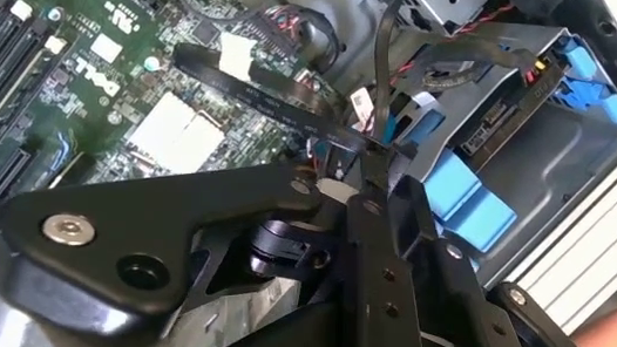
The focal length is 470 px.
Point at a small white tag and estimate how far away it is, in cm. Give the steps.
Location: (237, 47)
Opposite edges: (221, 54), (252, 60)
Apparent span = √((252 − 221)² + (60 − 54)²) = 32 px
Actual span ≈ 1.3 cm
Depth = focal length × actual span / apparent span = 470 × 1.3 / 32 = 19.1 cm
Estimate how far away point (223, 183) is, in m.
0.10
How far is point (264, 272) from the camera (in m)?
0.10
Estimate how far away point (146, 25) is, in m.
0.27
